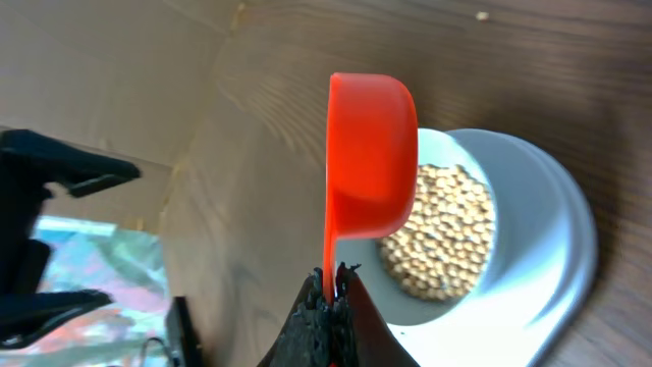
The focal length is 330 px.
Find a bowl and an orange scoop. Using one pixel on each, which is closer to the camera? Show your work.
Bowl: pixel (405, 311), depth ≈ 20.7 cm
Orange scoop: pixel (372, 115), depth ≈ 10.4 cm
Compare the depths: 10.4 < 20.7
Closer to the camera: orange scoop
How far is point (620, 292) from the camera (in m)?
0.179
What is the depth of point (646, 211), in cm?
17.8
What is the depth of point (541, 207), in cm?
18.3
